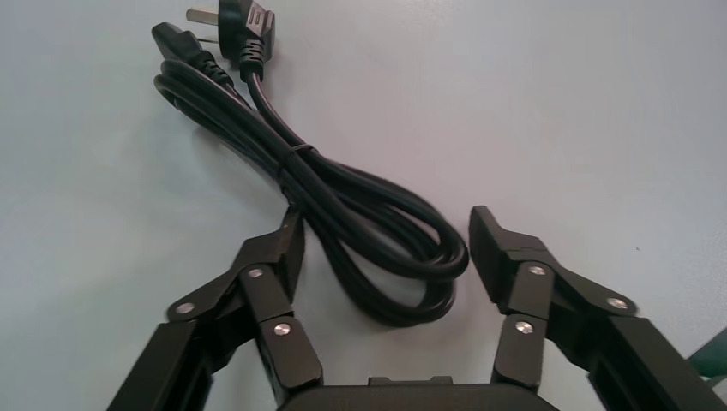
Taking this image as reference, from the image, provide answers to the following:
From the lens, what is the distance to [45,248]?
7.31 inches

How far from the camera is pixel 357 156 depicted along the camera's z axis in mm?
214

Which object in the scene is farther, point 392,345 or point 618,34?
point 618,34

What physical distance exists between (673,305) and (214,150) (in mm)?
253

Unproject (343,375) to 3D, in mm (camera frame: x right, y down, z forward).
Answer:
(-10, 78, 174)

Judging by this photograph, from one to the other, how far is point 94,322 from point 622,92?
0.322 metres

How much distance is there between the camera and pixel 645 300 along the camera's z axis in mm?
189

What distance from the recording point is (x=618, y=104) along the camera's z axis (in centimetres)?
22.8

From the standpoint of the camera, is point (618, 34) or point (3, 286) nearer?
point (3, 286)

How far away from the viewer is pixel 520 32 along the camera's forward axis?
245 mm

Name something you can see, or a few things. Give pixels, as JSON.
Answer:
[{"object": "power cable", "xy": [344, 206]}]

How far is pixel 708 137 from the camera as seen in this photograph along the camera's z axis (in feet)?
0.731

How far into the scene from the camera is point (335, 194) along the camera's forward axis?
0.173 meters

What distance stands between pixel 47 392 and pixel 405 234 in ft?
0.577

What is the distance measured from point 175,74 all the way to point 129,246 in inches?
3.46

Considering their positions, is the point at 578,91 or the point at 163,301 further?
the point at 578,91

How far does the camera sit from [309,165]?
171mm

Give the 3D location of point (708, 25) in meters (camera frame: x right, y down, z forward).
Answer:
(0.235, -0.126, 0.253)
